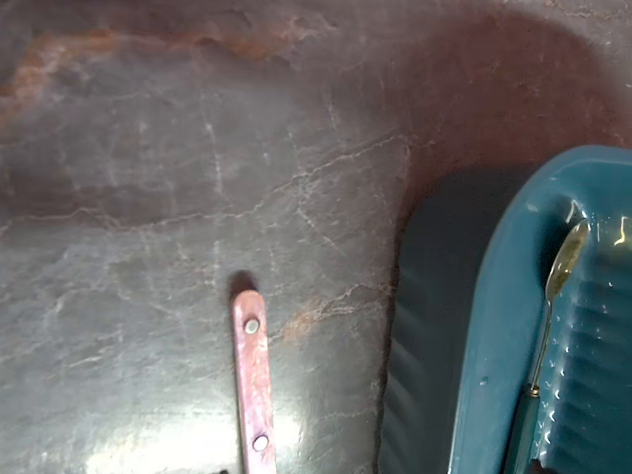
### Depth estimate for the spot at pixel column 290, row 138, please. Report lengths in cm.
15.9

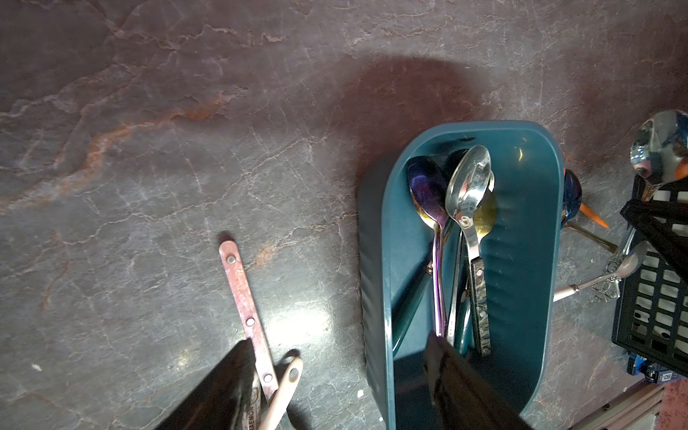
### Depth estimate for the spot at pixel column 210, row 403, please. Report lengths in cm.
6.6

